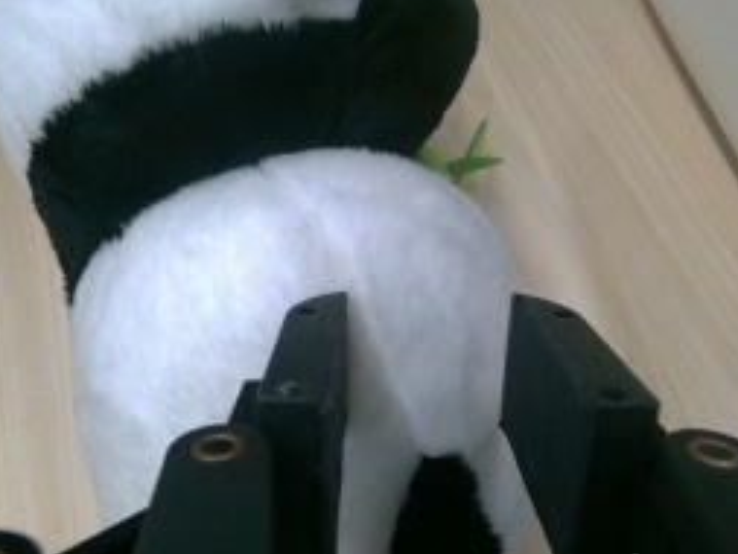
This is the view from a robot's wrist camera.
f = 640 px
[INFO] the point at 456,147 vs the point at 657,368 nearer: The point at 657,368
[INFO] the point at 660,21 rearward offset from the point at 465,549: 18.0 centimeters
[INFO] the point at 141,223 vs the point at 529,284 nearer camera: The point at 141,223
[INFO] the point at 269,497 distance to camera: 6.0 centimeters
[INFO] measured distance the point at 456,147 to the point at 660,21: 12.6 centimeters
